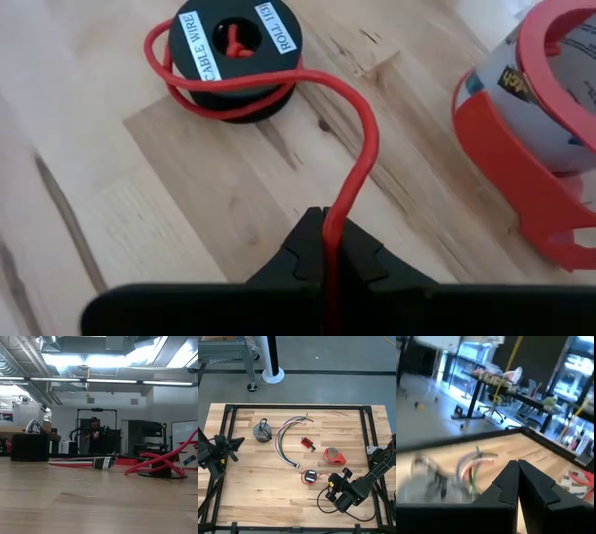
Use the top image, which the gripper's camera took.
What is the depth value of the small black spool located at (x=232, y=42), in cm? 16.1 cm
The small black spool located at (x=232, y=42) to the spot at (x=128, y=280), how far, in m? 0.134 m
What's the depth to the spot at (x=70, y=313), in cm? 14.5 cm
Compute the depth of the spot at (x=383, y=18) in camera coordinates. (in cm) 20.9 cm
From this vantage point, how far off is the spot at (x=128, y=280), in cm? 15.2 cm
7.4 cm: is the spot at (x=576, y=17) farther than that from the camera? yep
